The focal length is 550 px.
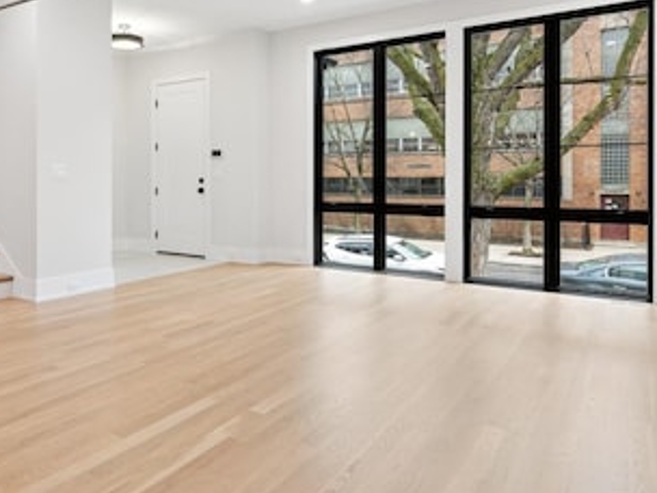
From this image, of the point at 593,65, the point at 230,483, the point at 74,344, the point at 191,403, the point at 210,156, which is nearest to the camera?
the point at 230,483

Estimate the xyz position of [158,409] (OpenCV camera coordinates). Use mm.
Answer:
(-839, 781, 2625)

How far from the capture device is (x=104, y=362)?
3224 mm

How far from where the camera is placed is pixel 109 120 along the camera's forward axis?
525 centimetres

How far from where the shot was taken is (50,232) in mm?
4755

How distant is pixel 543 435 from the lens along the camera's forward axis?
2.73 m

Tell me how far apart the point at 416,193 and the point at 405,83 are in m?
1.32

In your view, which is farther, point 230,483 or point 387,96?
point 387,96

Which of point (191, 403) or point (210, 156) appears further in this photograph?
point (210, 156)

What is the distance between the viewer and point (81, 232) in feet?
16.7

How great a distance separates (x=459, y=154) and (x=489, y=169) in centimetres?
34

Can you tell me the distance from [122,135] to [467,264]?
215 inches

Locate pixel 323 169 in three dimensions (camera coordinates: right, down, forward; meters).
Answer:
(-0.13, -1.03, 7.21)

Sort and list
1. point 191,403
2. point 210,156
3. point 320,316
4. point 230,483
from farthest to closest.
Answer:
point 210,156 > point 320,316 > point 191,403 > point 230,483

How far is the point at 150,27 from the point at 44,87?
2614 millimetres

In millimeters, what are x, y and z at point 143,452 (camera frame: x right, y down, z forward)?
(-766, 830, 2210)

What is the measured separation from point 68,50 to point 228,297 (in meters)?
2.84

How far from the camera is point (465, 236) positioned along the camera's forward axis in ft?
21.2

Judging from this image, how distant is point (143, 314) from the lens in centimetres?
440

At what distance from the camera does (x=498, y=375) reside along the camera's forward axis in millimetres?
3511

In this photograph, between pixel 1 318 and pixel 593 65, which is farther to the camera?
pixel 593 65

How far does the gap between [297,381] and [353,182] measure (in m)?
4.25

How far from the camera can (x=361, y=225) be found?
709cm
